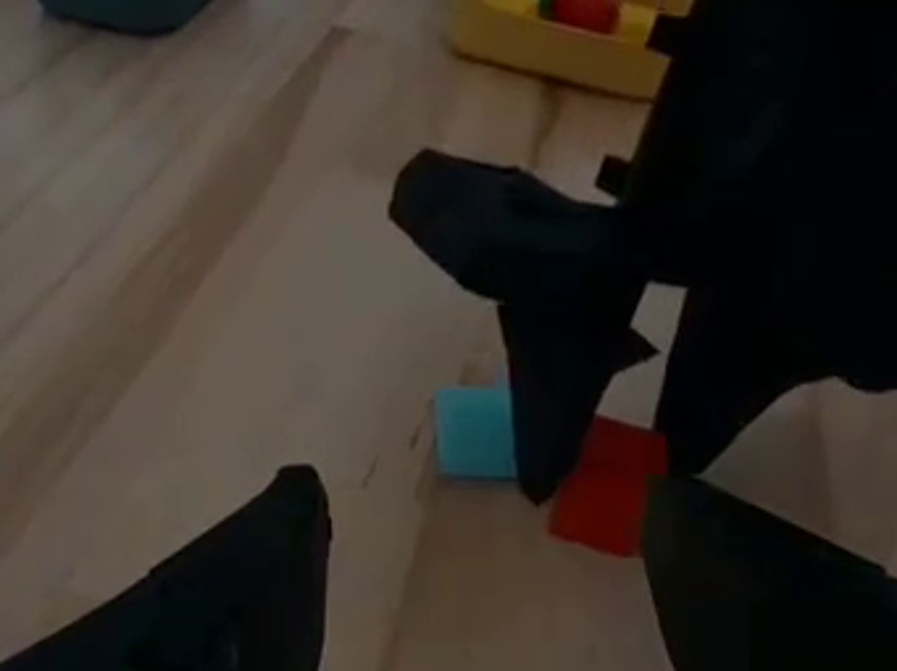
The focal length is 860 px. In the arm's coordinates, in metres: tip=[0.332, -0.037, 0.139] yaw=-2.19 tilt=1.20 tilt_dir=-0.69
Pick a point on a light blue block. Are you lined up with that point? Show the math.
Light blue block: pixel (474, 409)
Going straight down, the gripper lands: below the image
Gap right in the image ≈ 0.027 m
Gap up in the image ≈ 0.140 m
Image right, in the arm's axes = (cos(yaw), sin(yaw)) = (cos(-2.19), sin(-2.19)) = (-0.580, -0.814)
Image up, in the arm's axes = (-sin(yaw), cos(yaw)) = (0.814, -0.580)
Move = gap right × image right + gap up × image up = 0.027 × (-0.580, -0.814) + 0.140 × (0.814, -0.580) = (0.098, -0.103) m
Goal = tip + move = (0.332, -0.037) + (0.098, -0.103) = (0.430, -0.140) m
Length of the move = √(0.098² + (-0.103)²) = 0.142 m
Lined up (within 0.02 m)? 0.142 ≥ 0.02, so no
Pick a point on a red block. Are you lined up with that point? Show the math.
Red block: pixel (627, 453)
Going straight down, the gripper lands: below the image
Gap right in the image ≈ 0.071 m
Gap up in the image ≈ 0.111 m
Image right, in the arm's axes = (cos(yaw), sin(yaw)) = (cos(-2.19), sin(-2.19)) = (-0.580, -0.814)
Image up, in the arm's axes = (-sin(yaw), cos(yaw)) = (0.814, -0.580)
Move = gap right × image right + gap up × image up = 0.071 × (-0.580, -0.814) + 0.111 × (0.814, -0.580) = (0.049, -0.122) m
Goal = tip + move = (0.332, -0.037) + (0.049, -0.122) = (0.381, -0.159) m
Length of the move = √(0.049² + (-0.122)²) = 0.131 m
Lined up (within 0.02 m)? 0.131 ≥ 0.02, so no
